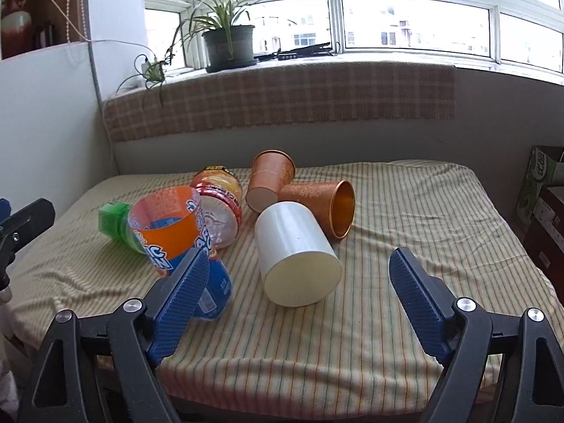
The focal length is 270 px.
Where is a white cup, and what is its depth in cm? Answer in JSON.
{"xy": [300, 268], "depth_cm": 22.2}
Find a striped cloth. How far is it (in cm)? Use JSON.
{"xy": [346, 355], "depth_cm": 19.1}
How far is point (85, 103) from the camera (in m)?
0.56
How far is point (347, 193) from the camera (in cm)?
34.5
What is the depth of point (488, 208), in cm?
33.6
